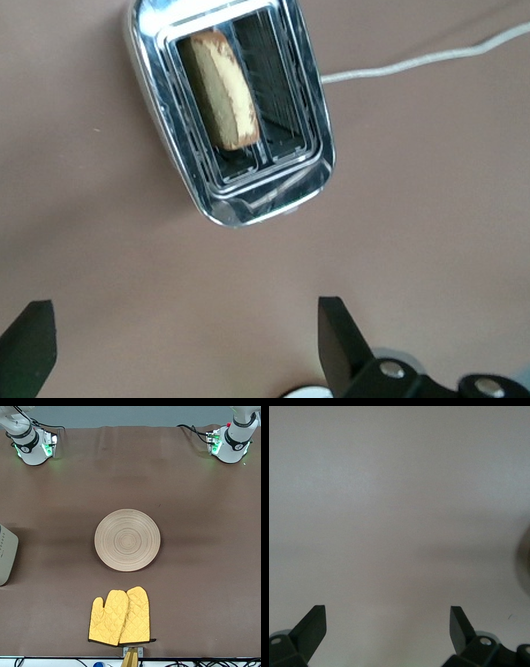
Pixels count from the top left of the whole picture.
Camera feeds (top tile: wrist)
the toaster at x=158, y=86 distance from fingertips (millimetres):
249
